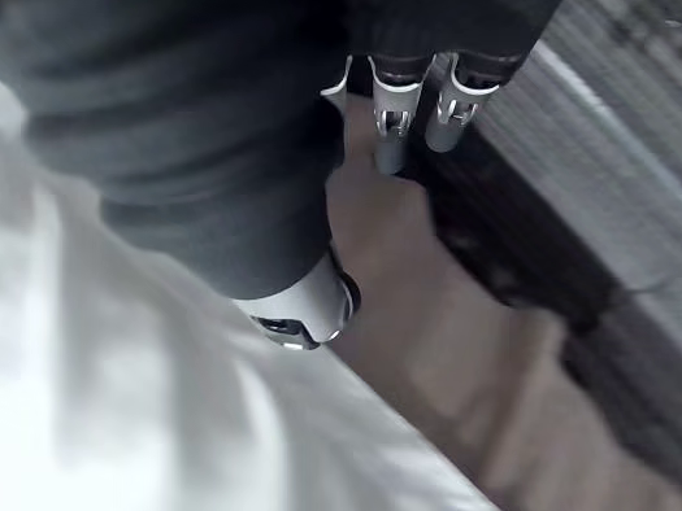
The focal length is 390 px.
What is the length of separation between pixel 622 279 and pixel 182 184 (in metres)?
0.638

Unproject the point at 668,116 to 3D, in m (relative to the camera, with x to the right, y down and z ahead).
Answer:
(0.384, -0.164, 0.461)

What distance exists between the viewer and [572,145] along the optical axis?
52.6cm

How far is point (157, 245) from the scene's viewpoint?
70 millimetres

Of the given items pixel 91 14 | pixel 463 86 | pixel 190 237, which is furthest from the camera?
pixel 463 86

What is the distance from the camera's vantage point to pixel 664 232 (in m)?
0.498

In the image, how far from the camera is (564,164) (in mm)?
537

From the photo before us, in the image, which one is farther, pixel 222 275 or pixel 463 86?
pixel 463 86

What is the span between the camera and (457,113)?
0.541 feet

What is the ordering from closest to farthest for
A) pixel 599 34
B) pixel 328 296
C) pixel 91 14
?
pixel 91 14 < pixel 328 296 < pixel 599 34

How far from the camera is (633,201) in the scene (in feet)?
1.665

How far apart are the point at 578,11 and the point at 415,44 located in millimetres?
546

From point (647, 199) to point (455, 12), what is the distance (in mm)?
565

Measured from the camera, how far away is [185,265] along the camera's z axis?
0.075 meters

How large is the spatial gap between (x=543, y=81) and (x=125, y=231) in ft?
1.924

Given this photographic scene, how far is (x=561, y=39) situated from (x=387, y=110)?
0.451m

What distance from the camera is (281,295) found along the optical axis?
0.277 ft

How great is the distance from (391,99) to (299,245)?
113mm

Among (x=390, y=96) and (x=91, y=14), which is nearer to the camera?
(x=91, y=14)

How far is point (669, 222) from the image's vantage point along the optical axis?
0.493 meters

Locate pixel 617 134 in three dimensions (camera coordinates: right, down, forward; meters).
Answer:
(0.346, -0.152, 0.494)

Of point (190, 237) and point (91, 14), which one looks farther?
point (190, 237)

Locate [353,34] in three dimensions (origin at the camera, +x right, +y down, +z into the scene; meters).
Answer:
(0.002, -0.038, 0.069)
